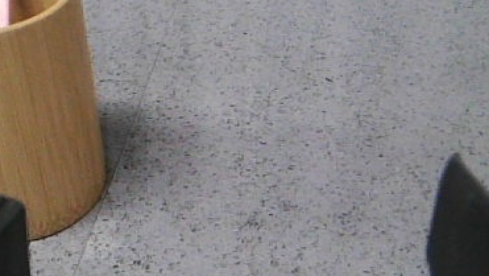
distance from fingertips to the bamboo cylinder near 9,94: 19.2 centimeters.
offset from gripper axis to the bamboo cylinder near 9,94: 9.3 centimeters left, 4.4 centimeters down.
